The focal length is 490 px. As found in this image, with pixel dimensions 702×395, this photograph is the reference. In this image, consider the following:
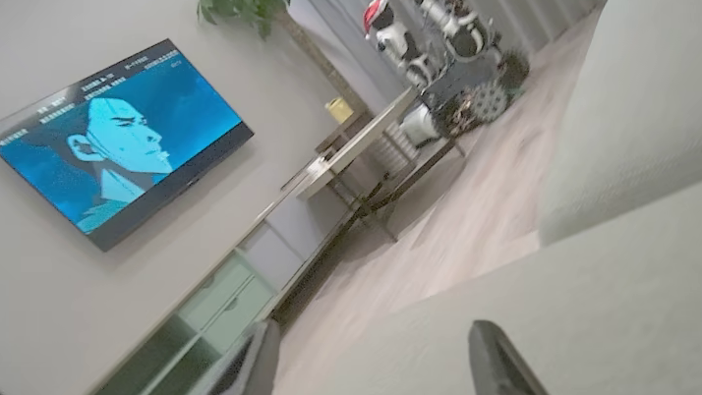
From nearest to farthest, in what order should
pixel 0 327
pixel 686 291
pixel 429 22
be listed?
pixel 686 291 < pixel 0 327 < pixel 429 22

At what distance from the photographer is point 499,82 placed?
2837mm

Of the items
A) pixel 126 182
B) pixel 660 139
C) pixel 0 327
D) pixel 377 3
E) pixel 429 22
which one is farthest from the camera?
pixel 377 3

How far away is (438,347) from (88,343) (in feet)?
6.819

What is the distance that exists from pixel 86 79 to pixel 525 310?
8.852ft

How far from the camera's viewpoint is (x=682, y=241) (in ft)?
0.984

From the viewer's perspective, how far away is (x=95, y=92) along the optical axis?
2.554 metres

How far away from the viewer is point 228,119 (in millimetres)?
2930

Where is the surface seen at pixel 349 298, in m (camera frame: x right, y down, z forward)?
(-0.005, 0.430, 2.054)

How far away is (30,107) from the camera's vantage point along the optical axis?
7.671ft

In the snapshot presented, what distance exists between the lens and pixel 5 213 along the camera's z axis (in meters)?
2.115

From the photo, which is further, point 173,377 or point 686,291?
point 173,377

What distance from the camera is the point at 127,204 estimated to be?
2384 mm

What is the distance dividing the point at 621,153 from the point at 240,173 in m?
2.501

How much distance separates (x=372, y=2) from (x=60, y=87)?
227.7 centimetres

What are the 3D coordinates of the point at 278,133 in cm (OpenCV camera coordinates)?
(-44.2, -38.5, 317.1)

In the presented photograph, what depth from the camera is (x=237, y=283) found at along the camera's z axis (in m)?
2.325

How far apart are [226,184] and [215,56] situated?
0.848 m

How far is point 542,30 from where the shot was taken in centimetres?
343.8

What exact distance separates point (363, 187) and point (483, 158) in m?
1.040

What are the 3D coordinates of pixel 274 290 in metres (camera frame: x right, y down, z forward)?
(-0.382, 0.466, 2.424)

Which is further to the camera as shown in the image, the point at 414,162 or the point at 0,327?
the point at 414,162
